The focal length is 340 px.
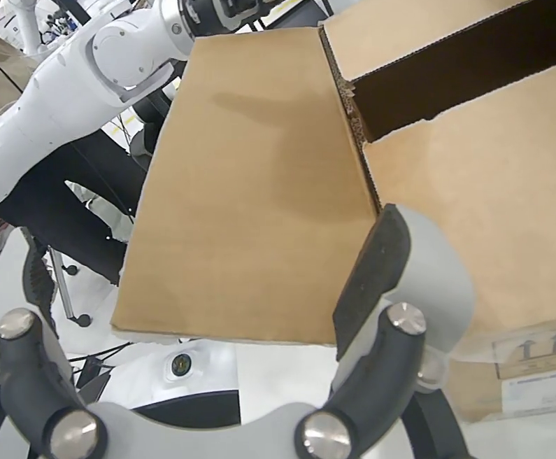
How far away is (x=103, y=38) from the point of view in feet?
1.153

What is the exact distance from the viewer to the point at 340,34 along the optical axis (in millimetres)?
284

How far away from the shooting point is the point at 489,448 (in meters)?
0.241

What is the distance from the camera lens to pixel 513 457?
0.234 metres

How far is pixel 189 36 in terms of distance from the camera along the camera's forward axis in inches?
13.95

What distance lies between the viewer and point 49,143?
43.9 cm

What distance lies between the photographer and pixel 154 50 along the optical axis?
363 millimetres
